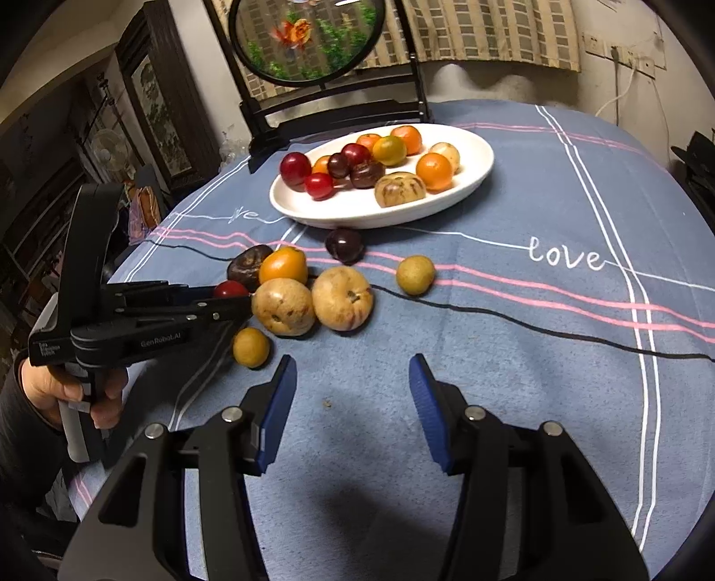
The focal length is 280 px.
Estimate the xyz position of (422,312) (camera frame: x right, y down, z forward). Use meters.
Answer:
(0.045, 0.013, 0.175)

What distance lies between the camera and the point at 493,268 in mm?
179

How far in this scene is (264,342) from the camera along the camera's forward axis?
0.18 metres

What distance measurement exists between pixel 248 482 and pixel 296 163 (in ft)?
1.03

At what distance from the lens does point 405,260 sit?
185 millimetres

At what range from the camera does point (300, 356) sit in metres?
0.18

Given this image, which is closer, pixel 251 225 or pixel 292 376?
pixel 292 376

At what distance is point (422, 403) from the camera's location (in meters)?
0.10

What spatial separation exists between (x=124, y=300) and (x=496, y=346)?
0.24 m

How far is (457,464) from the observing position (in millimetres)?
63

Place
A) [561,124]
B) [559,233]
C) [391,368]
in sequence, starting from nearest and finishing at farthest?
[391,368], [559,233], [561,124]

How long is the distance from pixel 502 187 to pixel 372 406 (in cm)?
24.1

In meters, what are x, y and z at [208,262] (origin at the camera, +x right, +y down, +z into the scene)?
(-0.174, -0.036, 0.295)

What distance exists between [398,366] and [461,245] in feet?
0.36

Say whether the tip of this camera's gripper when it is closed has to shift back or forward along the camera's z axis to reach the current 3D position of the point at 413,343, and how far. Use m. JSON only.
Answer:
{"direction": "forward", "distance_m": 0.033}

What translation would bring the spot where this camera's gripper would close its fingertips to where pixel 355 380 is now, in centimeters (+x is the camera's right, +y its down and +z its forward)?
(0.0, 1.6, 2.9)

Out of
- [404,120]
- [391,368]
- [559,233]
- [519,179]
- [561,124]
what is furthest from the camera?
[404,120]

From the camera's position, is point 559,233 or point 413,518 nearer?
point 413,518

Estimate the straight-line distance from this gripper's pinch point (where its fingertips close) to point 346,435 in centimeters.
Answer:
4.2

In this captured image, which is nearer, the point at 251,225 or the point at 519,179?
the point at 519,179

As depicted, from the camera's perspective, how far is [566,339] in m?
0.13

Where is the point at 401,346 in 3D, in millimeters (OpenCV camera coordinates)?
(29, 33, 163)

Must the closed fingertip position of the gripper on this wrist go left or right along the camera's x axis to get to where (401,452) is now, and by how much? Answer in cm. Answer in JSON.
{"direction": "right", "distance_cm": 2.3}

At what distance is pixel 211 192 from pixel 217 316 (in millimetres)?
403

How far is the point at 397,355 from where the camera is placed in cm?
16.0

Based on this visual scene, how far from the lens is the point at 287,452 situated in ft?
0.45

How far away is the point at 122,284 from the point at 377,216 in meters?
0.21
